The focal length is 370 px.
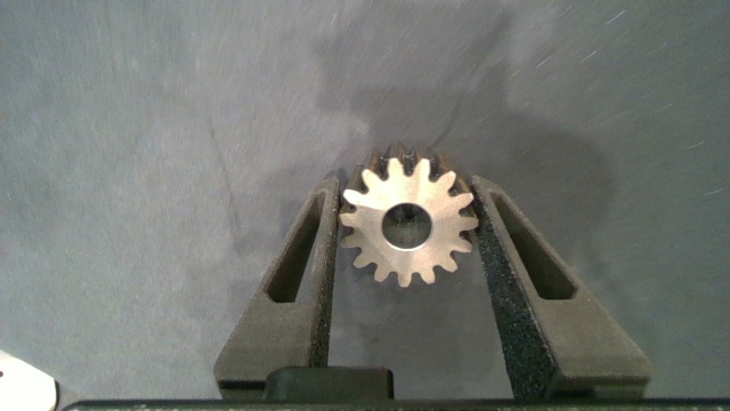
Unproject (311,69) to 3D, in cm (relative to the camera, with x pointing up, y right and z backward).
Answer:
(4.5, -1.9, -12.1)

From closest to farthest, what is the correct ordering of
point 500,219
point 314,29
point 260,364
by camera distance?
point 260,364, point 500,219, point 314,29

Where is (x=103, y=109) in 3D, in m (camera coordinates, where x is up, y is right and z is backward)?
(0.036, -0.099, -0.136)

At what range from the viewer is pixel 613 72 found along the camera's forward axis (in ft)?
0.363

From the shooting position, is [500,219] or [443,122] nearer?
[500,219]

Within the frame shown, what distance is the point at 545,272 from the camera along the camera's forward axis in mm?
86

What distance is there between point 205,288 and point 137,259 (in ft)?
0.105

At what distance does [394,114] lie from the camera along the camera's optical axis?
0.405 ft

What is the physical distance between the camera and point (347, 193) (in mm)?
109

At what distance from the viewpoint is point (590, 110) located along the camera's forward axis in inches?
4.54

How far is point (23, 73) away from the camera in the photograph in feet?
0.442

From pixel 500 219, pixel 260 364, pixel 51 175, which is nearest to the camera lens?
pixel 260 364

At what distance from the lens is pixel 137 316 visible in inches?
6.77

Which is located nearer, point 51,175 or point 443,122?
point 443,122

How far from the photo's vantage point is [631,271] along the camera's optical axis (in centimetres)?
13.3

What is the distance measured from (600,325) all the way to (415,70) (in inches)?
3.41

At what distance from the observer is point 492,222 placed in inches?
3.75

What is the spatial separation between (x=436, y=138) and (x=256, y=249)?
83 millimetres

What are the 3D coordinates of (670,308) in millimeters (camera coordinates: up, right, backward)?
(-38, 112, -137)

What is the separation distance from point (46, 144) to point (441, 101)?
153 millimetres

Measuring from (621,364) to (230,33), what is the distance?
0.135 m

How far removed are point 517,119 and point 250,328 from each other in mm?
100

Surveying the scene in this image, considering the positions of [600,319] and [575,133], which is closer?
[600,319]
